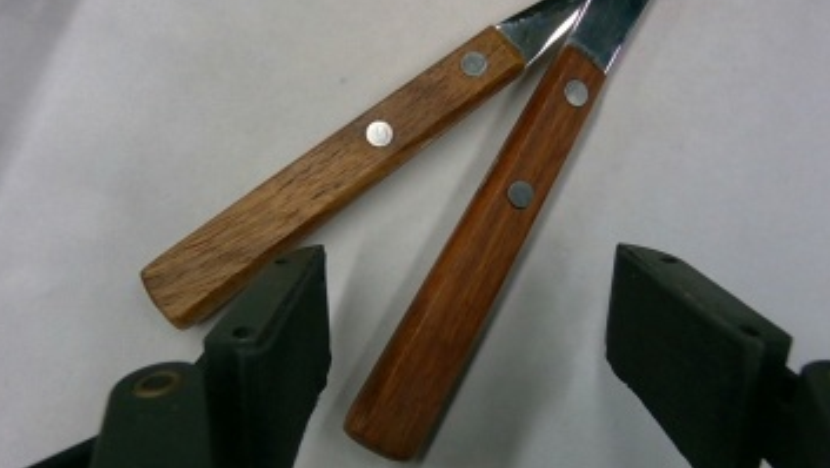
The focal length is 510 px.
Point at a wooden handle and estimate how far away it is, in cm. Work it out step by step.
Pixel: (205, 269)
Edges: (156, 305), (514, 49)
Span in the image = sqrt((514 - 156)**2 + (305 - 49)**2) = 440 px
Actual span ~ 9.7 cm
Depth = focal length * actual span / span in the image = 510 * 9.7 / 440 = 11.2 cm
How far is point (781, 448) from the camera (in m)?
0.063
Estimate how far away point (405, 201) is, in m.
0.123
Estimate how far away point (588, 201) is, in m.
0.123
